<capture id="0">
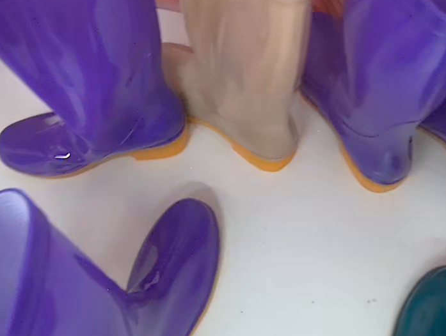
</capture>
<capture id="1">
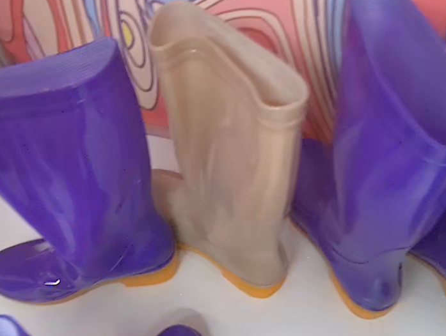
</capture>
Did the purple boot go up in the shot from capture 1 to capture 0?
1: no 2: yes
2
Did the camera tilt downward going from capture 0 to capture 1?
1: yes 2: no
2
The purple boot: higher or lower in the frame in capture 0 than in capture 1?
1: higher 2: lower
1
